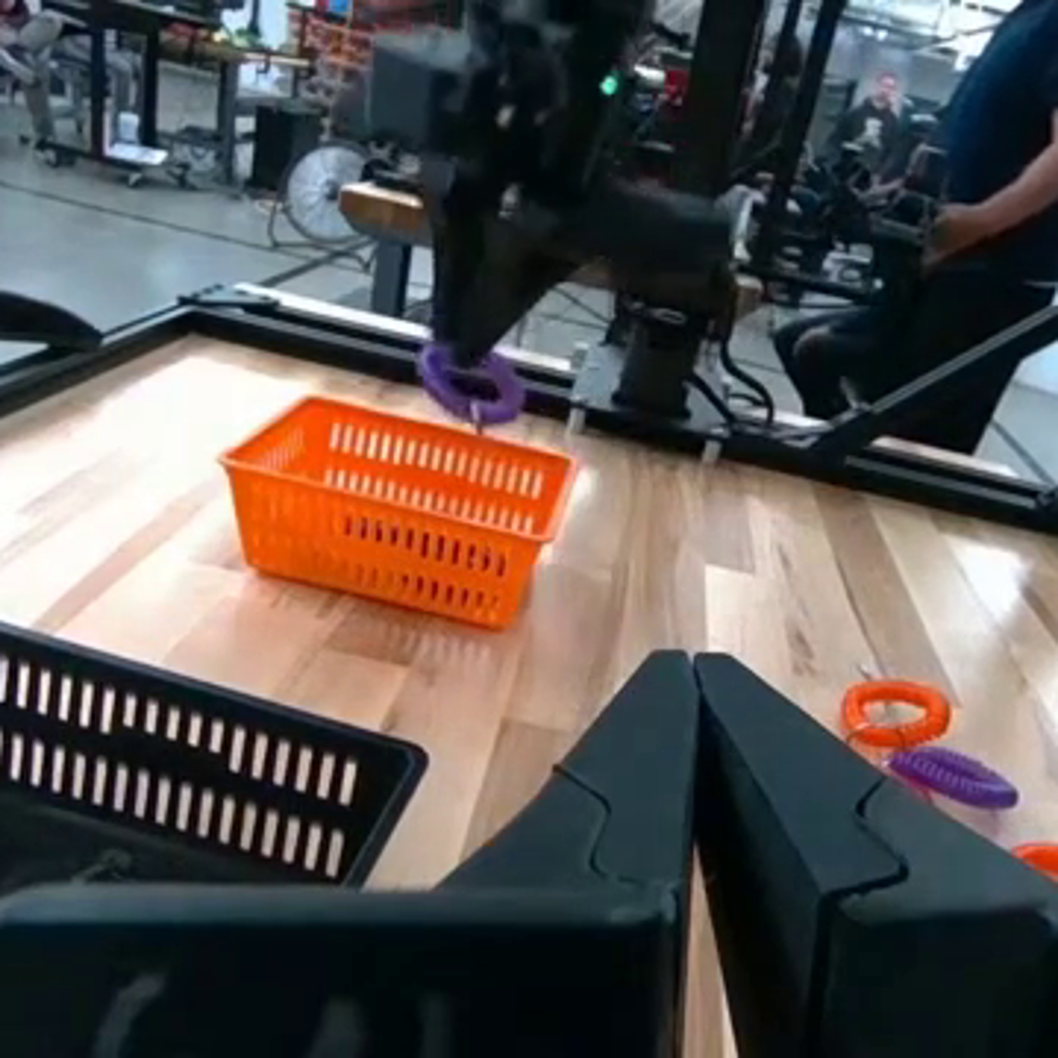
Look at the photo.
**Question:** Of the orange basket at 398,509 and the black basket at 1,762, which has the smaller depth?
[a] the black basket
[b] the orange basket
**Answer:** [a] the black basket

**Question:** Tell me how wide the orange basket at 398,509 is.
[a] 0.142 metres
[b] 0.070 metres
[c] 0.201 metres
[d] 0.100 metres
**Answer:** [a] 0.142 metres

